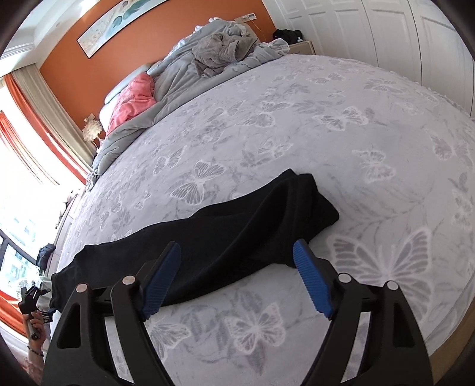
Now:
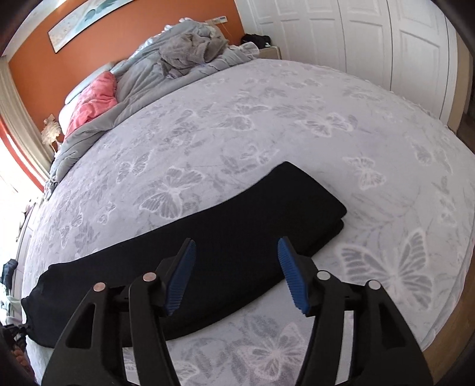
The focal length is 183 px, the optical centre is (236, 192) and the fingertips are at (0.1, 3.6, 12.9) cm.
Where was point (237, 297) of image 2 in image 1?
[233, 271]
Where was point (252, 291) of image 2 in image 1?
[245, 267]
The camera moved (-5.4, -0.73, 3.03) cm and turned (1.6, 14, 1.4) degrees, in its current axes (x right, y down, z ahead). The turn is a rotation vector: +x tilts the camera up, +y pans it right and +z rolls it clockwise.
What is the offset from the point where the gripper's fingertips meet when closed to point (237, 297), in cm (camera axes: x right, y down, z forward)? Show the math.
Same point in image 1: (233, 271)
Lens distortion: significant, but it mostly cancels in the depth
Corrected for the turn = (233, 271) rotated by (-1.6, -14, -1.4) degrees = (189, 281)
Disparity in x = 189 − 237 = -48 px
Pixels from centre = 189 − 236 = -47 px
Depth = (focal length × move right − pixels from centre × move ahead) ÷ disparity = (183 × (-5.4) − (-47) × 3.03) ÷ (-48) = (-988.2 − (-142.41)) ÷ (-48) = -845.79 ÷ (-48) = 17.6 cm
Right of the camera ≈ 0.2 cm
Down from the camera ≈ 11.4 cm
Offset = (right, down, depth) − fingertips = (0.2, 11.4, 17.6) − (0.1, 3.6, 12.9) = (0.1, 7.8, 4.7) cm
Is that point where the fingertips would close? no
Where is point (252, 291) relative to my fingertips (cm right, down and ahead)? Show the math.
Same point in image 1: (245, 267)
Lens distortion: significant, but it mostly cancels in the depth
Corrected for the turn = (245, 267) rotated by (-1.6, -14, -1.4) degrees = (202, 275)
Disparity in x = 202 − 252 = -50 px
Pixels from centre = 202 − 236 = -34 px
Depth = (focal length × move right − pixels from centre × move ahead) ÷ disparity = (183 × (-5.4) − (-34) × 3.03) ÷ (-50) = (-988.2 − (-103.02)) ÷ (-50) = -885.18 ÷ (-50) = 17.7 cm
Right of the camera ≈ 1.8 cm
Down from the camera ≈ 10.8 cm
Offset = (right, down, depth) − fingertips = (1.8, 10.8, 17.7) − (0.1, 3.6, 12.9) = (1.7, 7.2, 4.8) cm
Is that point where the fingertips would close? no
